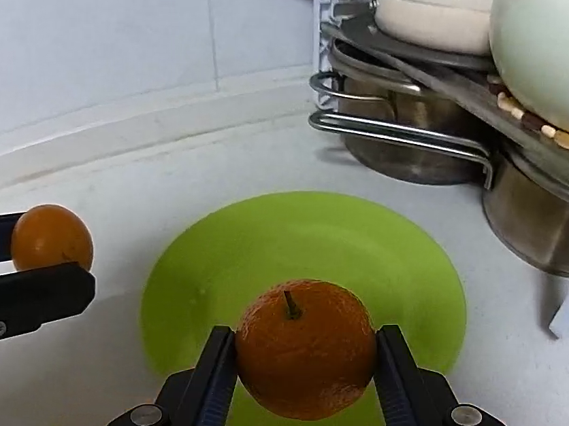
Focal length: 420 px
[request] Find the distance between the orange at 304,343 and the camera. [centimeters]
[reply] ~10.0 centimetres
[request] What does the orange at 304,343 measure across, in centimeters?
[reply] ~3.6 centimetres
